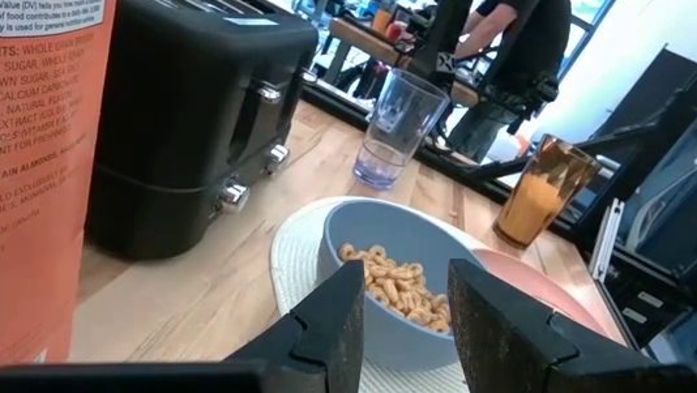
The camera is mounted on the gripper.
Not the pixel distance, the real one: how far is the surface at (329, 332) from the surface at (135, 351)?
22.4 centimeters
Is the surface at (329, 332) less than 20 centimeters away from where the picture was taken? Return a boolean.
true
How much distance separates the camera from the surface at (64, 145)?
13.9 centimeters
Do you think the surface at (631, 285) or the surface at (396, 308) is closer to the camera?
the surface at (396, 308)
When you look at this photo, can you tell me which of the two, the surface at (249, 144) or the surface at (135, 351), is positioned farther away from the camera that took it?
the surface at (249, 144)
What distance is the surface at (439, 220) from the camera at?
58.4 centimeters
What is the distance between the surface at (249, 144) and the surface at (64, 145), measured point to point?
21.3 centimeters
